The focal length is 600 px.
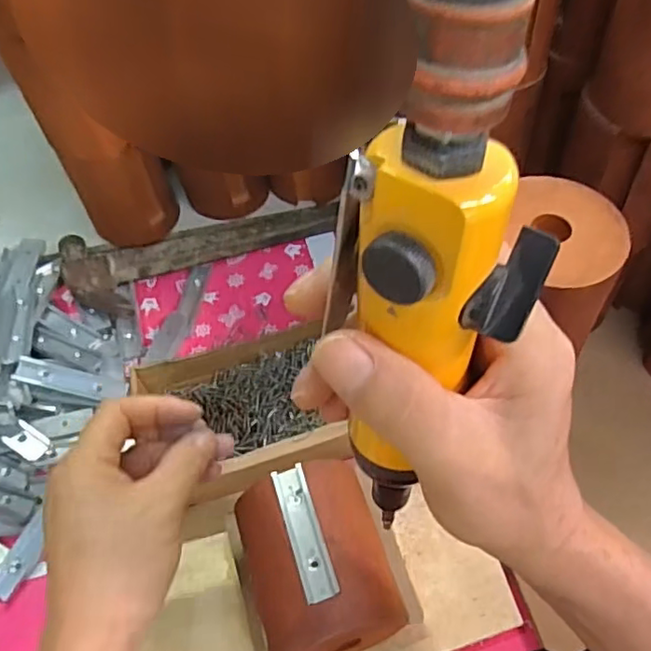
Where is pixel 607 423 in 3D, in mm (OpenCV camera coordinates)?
(224, 78, 444)

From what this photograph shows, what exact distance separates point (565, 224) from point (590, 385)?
0.214m

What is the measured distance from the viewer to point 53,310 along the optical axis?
0.538 meters

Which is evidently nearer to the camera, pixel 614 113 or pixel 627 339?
pixel 614 113

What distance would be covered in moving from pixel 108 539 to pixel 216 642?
0.463 ft

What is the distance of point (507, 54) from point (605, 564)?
0.178 meters

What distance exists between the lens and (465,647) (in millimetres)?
363

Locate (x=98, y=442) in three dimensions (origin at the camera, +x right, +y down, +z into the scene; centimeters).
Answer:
(-10.8, 5.7, 30.3)

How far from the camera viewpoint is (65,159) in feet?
1.712

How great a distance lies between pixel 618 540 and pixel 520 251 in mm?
130

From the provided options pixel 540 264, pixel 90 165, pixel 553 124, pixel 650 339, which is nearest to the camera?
pixel 540 264

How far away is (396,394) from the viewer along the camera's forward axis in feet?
0.529

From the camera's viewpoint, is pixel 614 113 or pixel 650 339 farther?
pixel 650 339

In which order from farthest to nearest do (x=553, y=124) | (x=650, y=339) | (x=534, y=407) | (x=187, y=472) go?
1. (x=650, y=339)
2. (x=553, y=124)
3. (x=187, y=472)
4. (x=534, y=407)

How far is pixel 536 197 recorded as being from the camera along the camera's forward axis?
31.0cm

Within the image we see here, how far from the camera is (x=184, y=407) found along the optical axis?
1.099 ft

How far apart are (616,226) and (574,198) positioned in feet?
0.091

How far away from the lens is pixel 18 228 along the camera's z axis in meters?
0.619

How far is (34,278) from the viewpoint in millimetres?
554

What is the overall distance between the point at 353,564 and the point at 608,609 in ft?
0.494

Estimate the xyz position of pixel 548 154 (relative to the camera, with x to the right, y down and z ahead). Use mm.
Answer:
(166, -126, 432)

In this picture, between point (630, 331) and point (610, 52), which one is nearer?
point (610, 52)

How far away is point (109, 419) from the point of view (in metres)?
0.311
